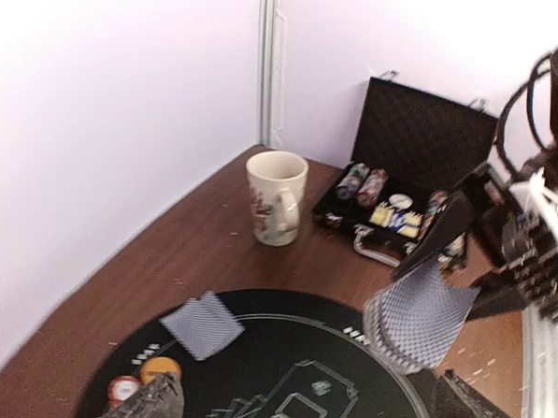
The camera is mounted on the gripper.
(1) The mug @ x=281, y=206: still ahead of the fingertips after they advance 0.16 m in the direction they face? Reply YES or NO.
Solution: YES
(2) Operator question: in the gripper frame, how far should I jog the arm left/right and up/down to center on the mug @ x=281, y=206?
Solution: 4.0 cm left, 7.1 cm down
